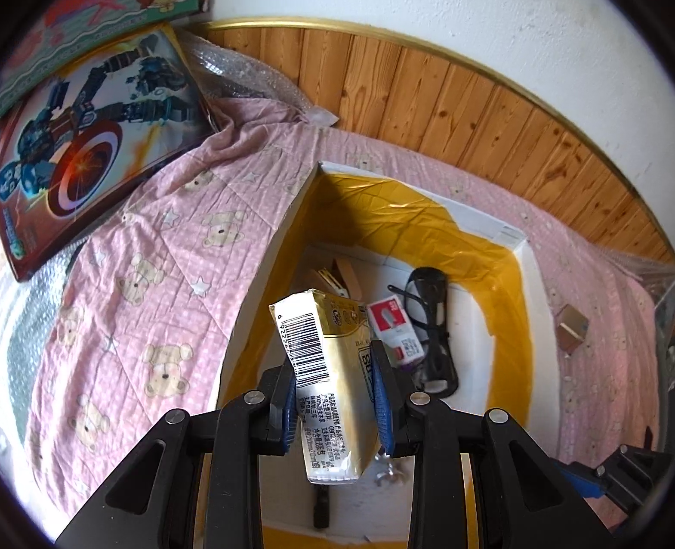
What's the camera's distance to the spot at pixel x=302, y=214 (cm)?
22cm
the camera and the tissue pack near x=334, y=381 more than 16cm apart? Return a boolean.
false
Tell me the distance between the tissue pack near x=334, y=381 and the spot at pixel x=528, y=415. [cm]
18cm
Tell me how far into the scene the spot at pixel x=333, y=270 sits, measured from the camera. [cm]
28cm
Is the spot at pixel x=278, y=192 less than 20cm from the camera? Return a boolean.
false
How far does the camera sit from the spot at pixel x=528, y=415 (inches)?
6in
